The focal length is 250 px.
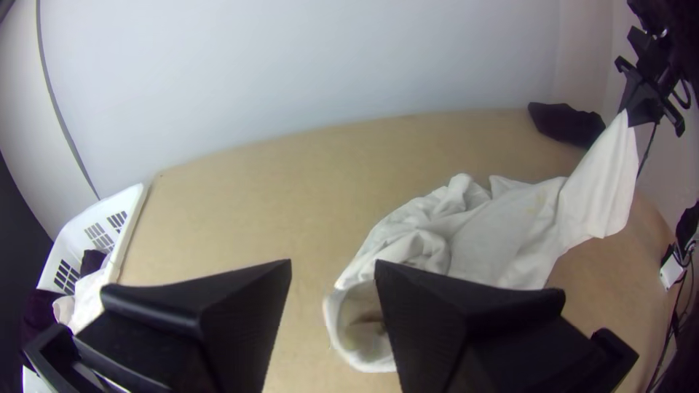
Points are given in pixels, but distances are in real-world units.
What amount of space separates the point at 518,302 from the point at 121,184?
0.89m

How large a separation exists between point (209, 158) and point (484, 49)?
2.733 feet

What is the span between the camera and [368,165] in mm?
410

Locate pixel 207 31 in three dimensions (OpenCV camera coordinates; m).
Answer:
(-0.278, -0.381, 0.417)

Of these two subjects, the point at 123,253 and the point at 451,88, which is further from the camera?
the point at 451,88

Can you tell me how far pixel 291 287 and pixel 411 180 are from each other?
9.34 inches

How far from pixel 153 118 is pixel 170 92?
3.41 inches

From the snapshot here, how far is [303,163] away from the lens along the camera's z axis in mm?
432

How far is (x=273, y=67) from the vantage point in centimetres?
51.2

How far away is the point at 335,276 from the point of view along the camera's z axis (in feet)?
0.86

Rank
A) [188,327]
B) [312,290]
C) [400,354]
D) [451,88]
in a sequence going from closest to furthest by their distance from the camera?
1. [188,327]
2. [400,354]
3. [312,290]
4. [451,88]

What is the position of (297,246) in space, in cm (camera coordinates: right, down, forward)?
(-4.1, 5.4, 29.8)

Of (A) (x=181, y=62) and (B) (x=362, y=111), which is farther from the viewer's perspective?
(B) (x=362, y=111)

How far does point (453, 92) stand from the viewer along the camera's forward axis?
0.65 m

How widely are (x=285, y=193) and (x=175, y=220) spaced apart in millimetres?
190

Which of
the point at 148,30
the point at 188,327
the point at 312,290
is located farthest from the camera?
the point at 148,30

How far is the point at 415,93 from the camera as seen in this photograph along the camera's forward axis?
24.75 inches

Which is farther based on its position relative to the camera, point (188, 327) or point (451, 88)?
point (451, 88)

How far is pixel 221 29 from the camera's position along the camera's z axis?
0.42 m

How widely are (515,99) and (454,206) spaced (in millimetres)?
802

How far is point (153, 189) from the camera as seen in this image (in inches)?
16.97

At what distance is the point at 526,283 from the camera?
17.8 cm

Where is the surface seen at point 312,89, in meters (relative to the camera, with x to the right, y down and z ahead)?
(-0.046, -0.271, 0.567)
